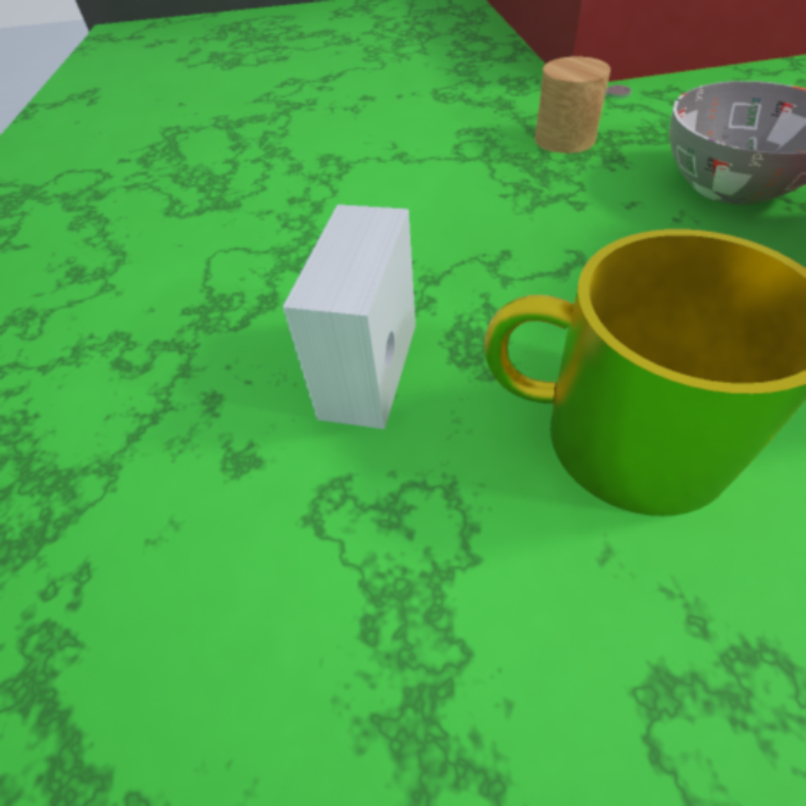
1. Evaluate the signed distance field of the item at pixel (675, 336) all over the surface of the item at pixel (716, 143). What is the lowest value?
14.5 centimetres.
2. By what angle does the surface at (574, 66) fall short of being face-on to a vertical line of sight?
0°.
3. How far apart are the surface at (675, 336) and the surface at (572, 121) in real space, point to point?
23.1 centimetres.
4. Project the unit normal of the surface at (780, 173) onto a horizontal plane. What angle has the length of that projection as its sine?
77°.
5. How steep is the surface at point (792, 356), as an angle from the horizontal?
89°.
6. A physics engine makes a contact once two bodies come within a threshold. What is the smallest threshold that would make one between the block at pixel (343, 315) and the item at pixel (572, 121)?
21.5 centimetres.
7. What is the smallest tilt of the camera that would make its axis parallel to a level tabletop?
51°.
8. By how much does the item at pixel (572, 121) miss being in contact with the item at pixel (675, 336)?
22.3 centimetres.
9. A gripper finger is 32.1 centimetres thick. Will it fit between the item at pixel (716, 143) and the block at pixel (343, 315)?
No.
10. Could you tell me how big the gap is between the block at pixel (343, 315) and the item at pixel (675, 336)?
4.2 centimetres.
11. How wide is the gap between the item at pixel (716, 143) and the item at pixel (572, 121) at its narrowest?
5.2 centimetres.
